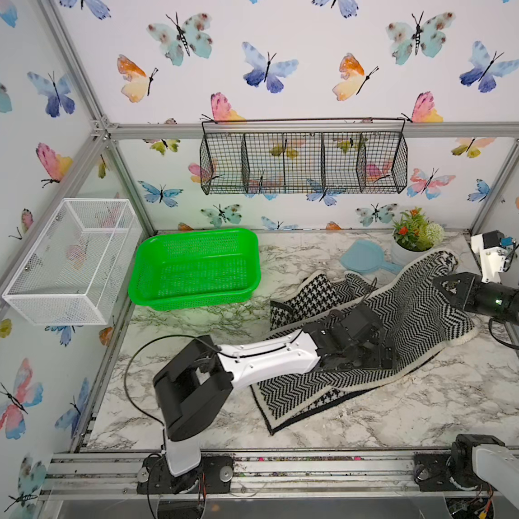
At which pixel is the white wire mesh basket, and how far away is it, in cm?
(87, 249), 92.2 cm
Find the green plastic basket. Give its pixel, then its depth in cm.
(175, 270), 112.3 cm
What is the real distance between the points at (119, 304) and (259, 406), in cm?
57.7
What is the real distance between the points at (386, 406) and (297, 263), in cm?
51.5
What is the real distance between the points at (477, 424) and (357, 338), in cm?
44.8
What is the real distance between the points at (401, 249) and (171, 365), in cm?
76.0
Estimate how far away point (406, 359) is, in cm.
83.7
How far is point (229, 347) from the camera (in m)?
0.498
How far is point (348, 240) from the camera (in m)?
1.211
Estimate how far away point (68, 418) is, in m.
0.847
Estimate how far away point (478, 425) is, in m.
0.825
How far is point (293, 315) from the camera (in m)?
1.000
